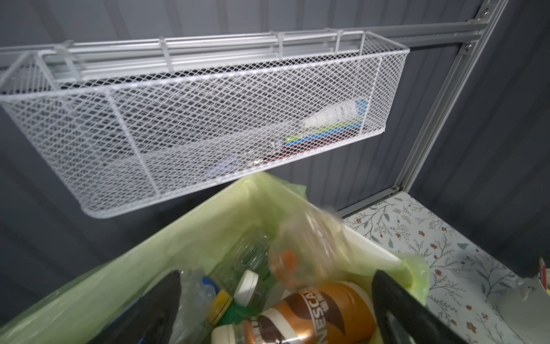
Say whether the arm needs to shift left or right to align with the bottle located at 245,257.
left
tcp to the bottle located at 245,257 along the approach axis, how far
roughly 14.2 centimeters
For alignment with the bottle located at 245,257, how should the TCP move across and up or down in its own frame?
4.2 centimeters to the left and 14.6 centimeters down
